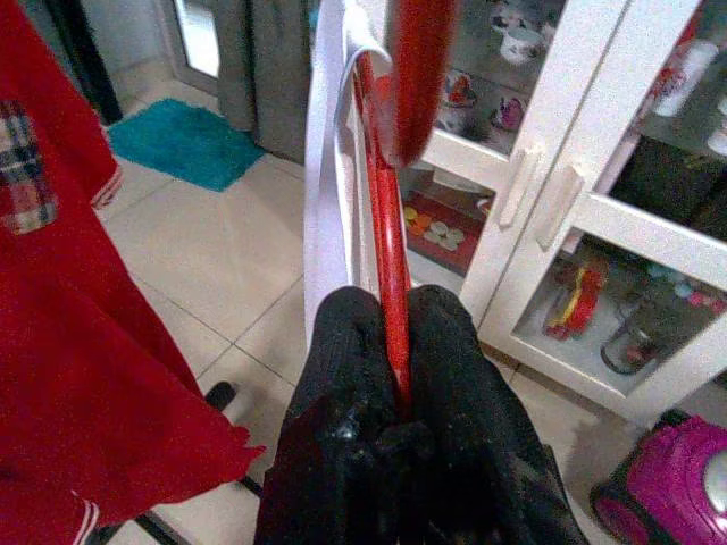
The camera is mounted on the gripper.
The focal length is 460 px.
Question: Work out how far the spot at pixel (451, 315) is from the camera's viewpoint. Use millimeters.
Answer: 82 mm or so.

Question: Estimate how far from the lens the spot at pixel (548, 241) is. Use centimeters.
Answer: I'd estimate 71.5 cm.

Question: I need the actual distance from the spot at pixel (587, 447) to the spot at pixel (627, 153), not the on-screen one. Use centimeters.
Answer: I get 61.4 cm.

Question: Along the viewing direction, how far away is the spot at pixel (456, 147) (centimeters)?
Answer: Estimated at 73.6 cm.

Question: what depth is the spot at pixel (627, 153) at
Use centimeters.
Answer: That's 60.1 cm.

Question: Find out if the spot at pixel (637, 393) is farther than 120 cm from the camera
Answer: No

